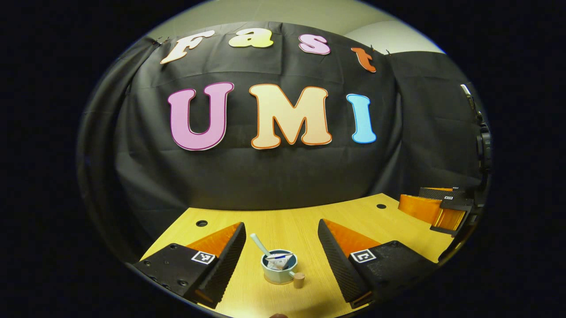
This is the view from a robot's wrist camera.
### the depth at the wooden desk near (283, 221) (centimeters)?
50.7 centimetres.

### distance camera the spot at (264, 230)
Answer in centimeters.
45.0 centimetres.

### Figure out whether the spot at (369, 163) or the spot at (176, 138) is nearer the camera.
The spot at (176, 138).

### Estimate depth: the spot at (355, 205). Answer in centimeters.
60.6 centimetres.

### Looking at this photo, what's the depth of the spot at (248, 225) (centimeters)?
47.9 centimetres.

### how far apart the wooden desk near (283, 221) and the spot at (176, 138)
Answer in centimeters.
59.1 centimetres.

